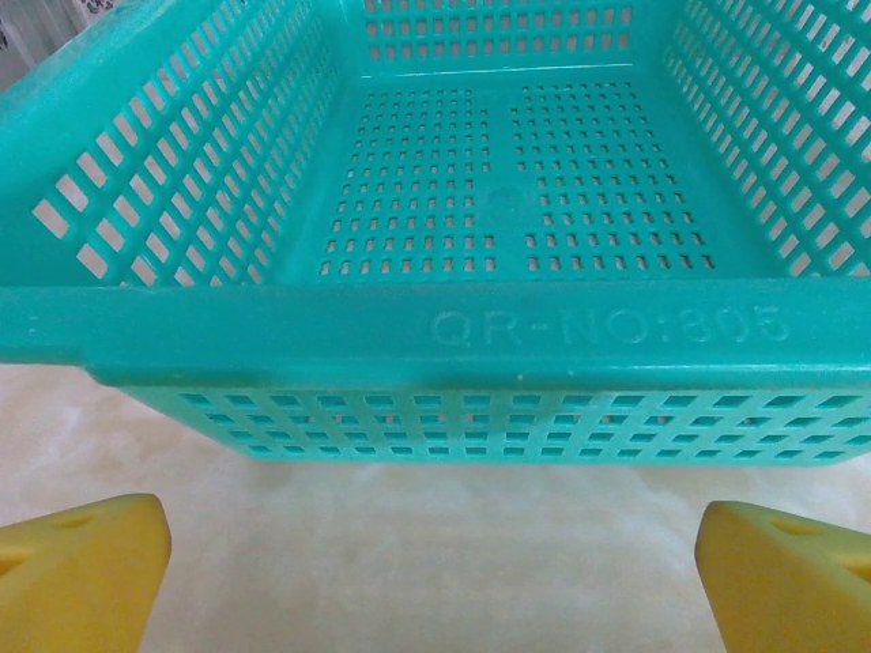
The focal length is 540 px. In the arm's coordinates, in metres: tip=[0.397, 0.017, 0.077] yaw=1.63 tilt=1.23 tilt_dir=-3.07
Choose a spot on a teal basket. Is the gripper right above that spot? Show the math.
Teal basket: pixel (349, 230)
Spot straight below the gripper: (440, 633)
Gap right in the picture ≈ -0.041 m
Gap up in the picture ≈ 0.169 m
Picture right, in the arm's axes = (cos(yaw), sin(yaw)) = (cos(1.63), sin(1.63)) = (-0.059, 0.998)
Picture up, in the arm's axes = (-sin(yaw), cos(yaw)) = (-0.998, -0.059)
Move = gap right · picture right + gap up · picture up = -0.041 · (-0.059, 0.998) + 0.169 · (-0.998, -0.059) = (-0.166, -0.051) m
New position = tip + move = (0.397, 0.017) + (-0.166, -0.051) = (0.231, -0.034) m
Length of the move = √((-0.166)² + (-0.051)²) = 0.174 m
Lined up (within 0.02 m)? 0.174 ≥ 0.02, so no
